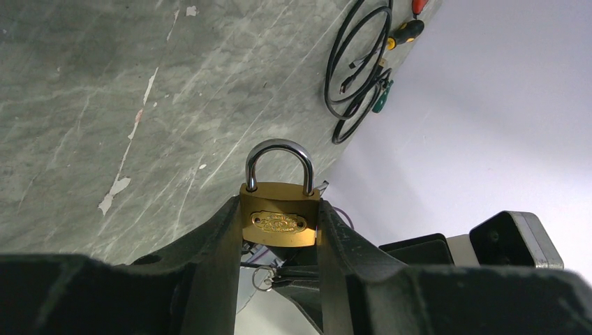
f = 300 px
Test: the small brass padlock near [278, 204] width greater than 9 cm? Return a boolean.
false

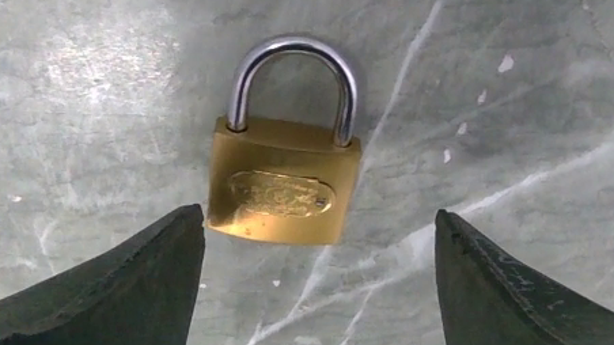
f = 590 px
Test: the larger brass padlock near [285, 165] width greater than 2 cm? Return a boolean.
true

